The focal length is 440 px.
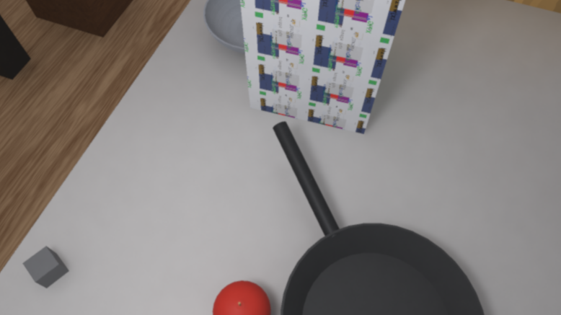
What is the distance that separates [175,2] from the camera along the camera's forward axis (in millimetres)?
2201

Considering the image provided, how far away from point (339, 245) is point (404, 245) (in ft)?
0.280

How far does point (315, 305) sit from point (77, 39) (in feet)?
6.407

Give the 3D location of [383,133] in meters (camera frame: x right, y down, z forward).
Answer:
(0.163, -0.038, 0.698)

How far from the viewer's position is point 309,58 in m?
0.584

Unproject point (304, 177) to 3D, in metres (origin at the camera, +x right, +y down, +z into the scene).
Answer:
(0.032, 0.027, 0.593)

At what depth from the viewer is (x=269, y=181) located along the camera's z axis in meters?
0.656

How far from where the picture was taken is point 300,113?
0.696m

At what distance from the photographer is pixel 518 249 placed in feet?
1.987

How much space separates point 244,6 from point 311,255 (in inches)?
12.61

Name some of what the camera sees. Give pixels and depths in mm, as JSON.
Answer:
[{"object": "cube", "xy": [45, 267], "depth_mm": 559}]

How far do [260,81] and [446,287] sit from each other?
378 mm

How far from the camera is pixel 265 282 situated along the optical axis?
1.912 ft

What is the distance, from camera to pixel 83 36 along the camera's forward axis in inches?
82.00

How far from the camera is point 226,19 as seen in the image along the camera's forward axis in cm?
80.7
